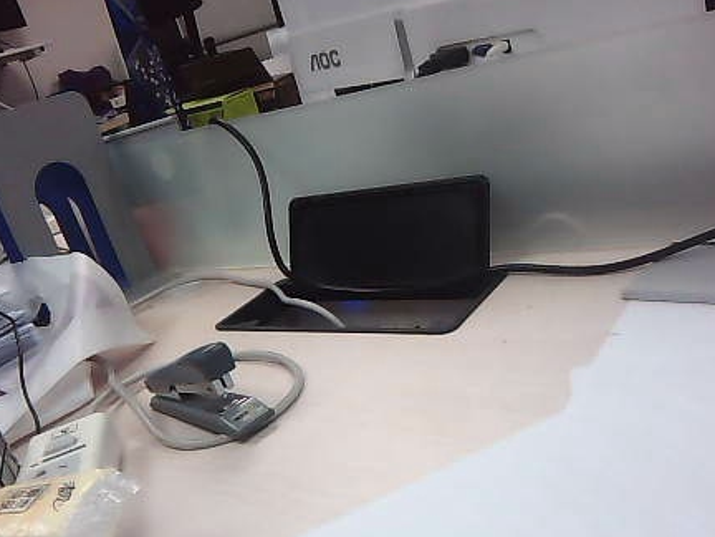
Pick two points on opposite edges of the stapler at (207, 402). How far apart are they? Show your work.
True span ≈ 6.9 cm
Endpoints: (177, 359), (233, 438)
Span in pixels = √((233 − 177)² + (438 − 359)²) = 97 px
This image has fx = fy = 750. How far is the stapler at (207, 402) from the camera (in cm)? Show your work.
Depth = focal length × true span / span in pixels = 750 × 6.9 / 97 = 53.4 cm
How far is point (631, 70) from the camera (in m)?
0.545
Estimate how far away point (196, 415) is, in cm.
53.8
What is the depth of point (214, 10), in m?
4.459
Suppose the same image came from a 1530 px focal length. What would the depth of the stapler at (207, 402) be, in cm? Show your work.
Depth = focal length × true span / span in pixels = 1530 × 6.9 / 97 = 108.8 cm
